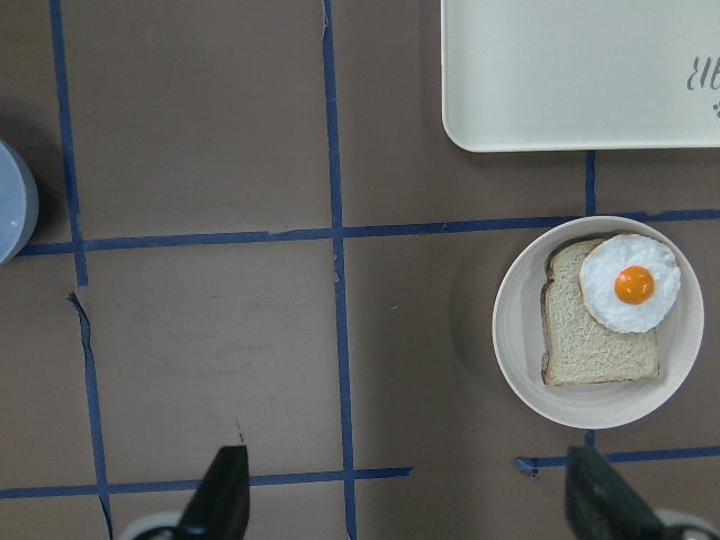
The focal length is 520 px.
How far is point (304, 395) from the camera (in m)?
0.506
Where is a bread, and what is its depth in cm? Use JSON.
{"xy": [586, 353], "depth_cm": 48.8}
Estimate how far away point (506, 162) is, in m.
0.488
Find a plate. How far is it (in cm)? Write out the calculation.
Position in the image: (601, 405)
Edges: (598, 216), (598, 428)
Size in pixels = 428 - 216 = 212 px
True size ≈ 19.9 cm
Distance = focal length × true size / size in pixels = 520 × 19.9 / 212 = 48.8 cm
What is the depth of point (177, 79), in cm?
47.2
